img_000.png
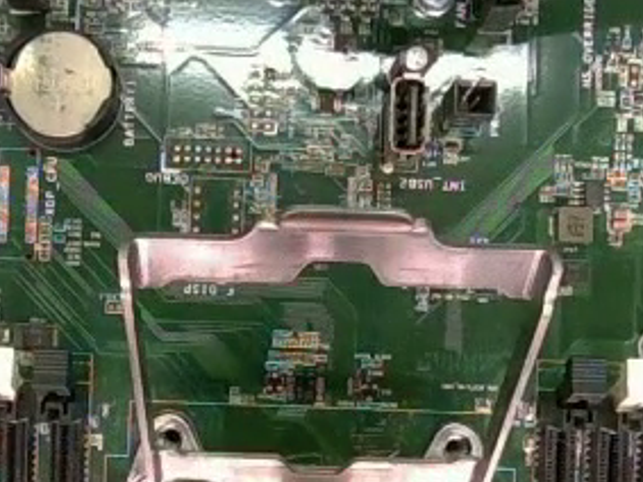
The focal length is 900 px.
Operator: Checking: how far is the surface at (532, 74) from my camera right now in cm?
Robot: 18.7
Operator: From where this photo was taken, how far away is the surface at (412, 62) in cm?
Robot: 17.4
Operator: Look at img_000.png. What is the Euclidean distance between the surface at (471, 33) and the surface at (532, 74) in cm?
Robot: 1.5
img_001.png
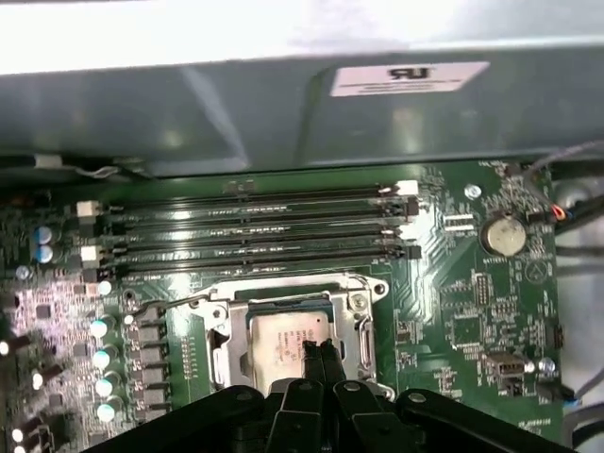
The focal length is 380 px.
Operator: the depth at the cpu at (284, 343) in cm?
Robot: 18.5
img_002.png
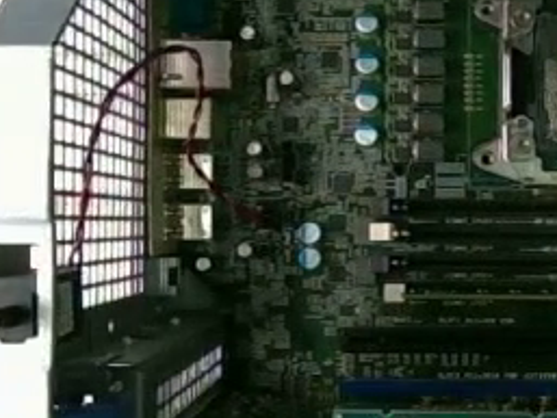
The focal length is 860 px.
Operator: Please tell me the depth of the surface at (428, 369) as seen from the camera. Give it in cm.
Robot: 31.6
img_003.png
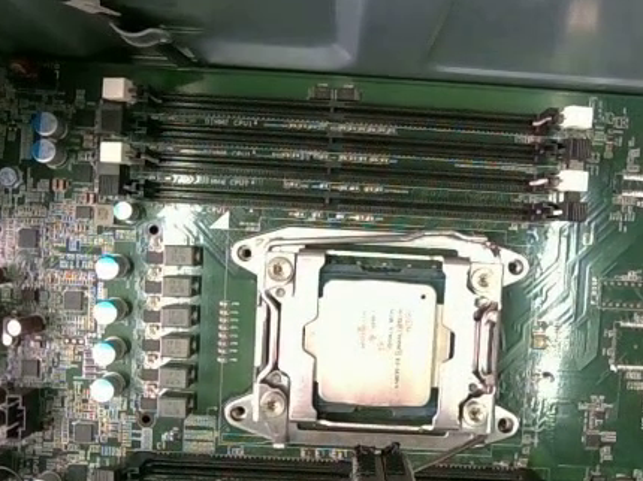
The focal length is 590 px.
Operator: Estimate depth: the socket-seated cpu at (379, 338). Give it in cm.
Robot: 20.1
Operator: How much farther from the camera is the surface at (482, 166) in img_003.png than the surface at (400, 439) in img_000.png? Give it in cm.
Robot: 3.1
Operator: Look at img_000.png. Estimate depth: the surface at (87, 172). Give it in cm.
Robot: 17.9
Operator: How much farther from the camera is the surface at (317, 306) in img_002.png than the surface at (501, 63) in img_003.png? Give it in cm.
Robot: 13.0
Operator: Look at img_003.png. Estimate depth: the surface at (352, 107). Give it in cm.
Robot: 20.8
